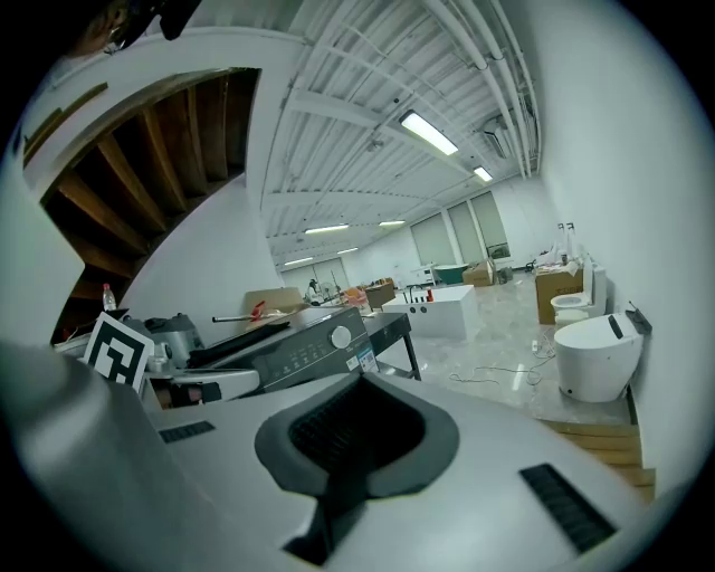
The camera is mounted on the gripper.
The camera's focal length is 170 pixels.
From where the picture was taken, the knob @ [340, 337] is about 1.6 feet away.
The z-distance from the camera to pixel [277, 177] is 6.6 feet.
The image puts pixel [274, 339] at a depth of 1.4 feet.
